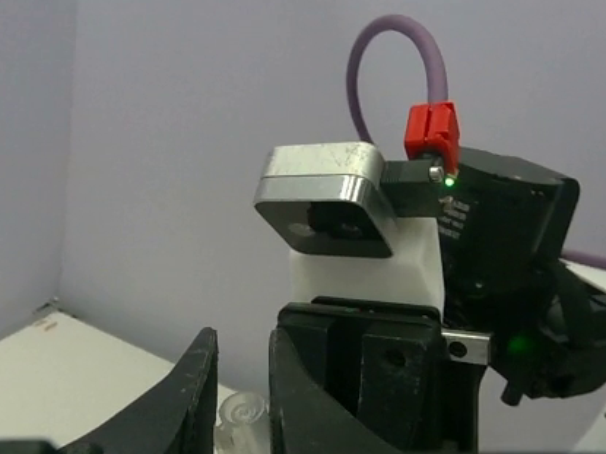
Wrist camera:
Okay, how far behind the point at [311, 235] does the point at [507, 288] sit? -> 5.9 cm.
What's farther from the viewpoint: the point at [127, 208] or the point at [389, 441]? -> The point at [127, 208].
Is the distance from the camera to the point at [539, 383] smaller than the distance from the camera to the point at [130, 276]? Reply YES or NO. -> YES.
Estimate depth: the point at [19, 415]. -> 68.9 cm.
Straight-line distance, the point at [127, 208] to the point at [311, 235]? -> 78.2 cm.
